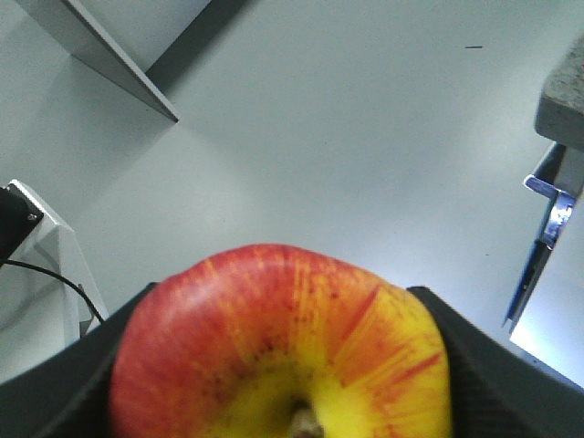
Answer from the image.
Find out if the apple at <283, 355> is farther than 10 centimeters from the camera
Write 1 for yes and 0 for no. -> 0
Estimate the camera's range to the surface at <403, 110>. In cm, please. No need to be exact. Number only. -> 130
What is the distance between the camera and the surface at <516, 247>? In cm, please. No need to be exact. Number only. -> 103
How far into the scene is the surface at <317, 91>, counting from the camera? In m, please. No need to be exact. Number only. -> 1.43
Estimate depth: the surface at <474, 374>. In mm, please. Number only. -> 79
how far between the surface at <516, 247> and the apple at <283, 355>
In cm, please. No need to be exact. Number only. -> 109
